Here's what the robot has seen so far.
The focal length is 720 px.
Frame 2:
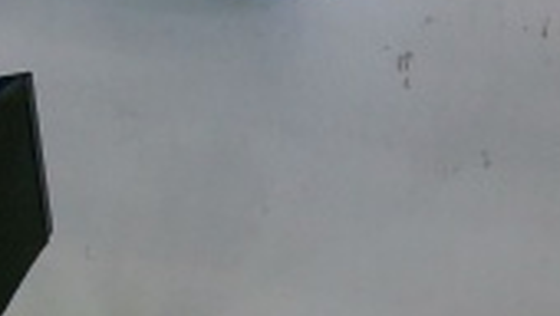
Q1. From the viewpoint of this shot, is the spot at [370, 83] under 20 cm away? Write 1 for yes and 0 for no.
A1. 0

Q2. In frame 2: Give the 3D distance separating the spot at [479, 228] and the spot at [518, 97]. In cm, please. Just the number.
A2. 6.4

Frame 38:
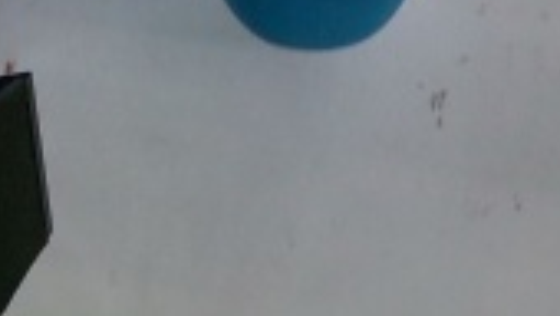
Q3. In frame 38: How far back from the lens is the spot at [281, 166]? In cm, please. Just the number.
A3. 31.9

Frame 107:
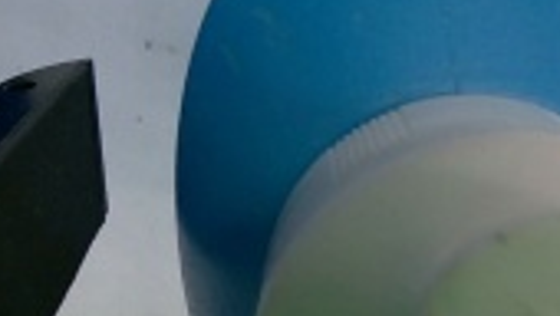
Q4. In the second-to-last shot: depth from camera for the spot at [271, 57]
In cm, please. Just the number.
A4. 30.8

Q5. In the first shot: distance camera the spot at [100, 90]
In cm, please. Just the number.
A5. 31.5

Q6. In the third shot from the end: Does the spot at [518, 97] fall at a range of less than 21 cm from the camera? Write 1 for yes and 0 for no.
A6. 0

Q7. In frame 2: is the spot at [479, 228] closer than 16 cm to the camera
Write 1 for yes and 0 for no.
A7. 0

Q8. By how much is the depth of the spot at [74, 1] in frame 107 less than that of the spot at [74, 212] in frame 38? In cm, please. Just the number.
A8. 9.8

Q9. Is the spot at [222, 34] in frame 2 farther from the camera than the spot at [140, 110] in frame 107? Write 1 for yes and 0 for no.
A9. 1

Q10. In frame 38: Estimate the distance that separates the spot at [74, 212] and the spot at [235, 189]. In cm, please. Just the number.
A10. 7.3

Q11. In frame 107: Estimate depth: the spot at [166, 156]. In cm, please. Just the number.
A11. 24.2

